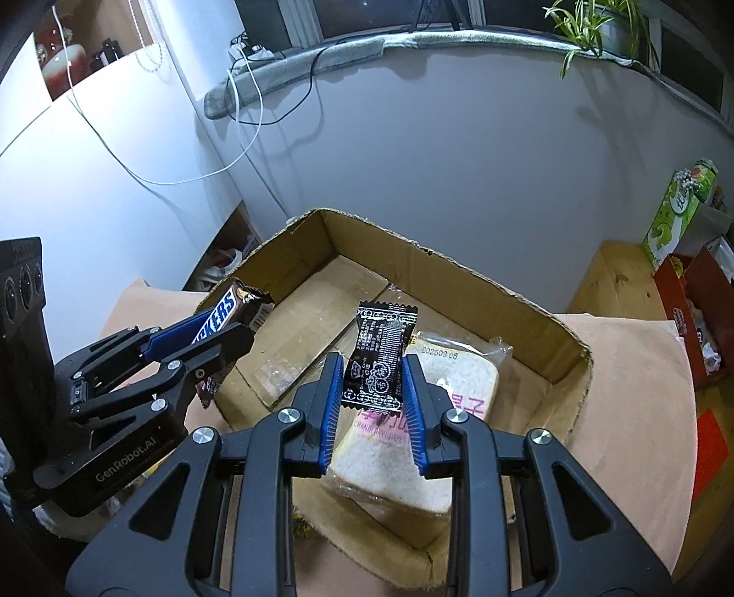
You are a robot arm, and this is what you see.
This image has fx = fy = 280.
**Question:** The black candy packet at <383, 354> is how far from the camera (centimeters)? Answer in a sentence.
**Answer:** The distance from the camera to the black candy packet at <383, 354> is 11.9 centimeters.

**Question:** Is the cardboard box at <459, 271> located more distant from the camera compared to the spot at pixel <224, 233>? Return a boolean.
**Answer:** false

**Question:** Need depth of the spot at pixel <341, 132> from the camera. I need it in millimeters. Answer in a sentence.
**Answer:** The spot at pixel <341, 132> is at a depth of 507 millimeters.

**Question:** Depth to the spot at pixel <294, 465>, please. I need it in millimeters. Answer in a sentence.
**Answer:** Seen from the camera, the spot at pixel <294, 465> lies at a depth of 64 millimeters.

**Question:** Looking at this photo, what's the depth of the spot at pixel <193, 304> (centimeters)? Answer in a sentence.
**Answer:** Along the camera's viewing axis, the spot at pixel <193, 304> is 30.6 centimeters out.

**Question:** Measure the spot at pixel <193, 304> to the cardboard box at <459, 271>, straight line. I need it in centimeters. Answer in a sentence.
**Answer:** The straight-line distance between the spot at pixel <193, 304> and the cardboard box at <459, 271> is 30.9 centimeters.

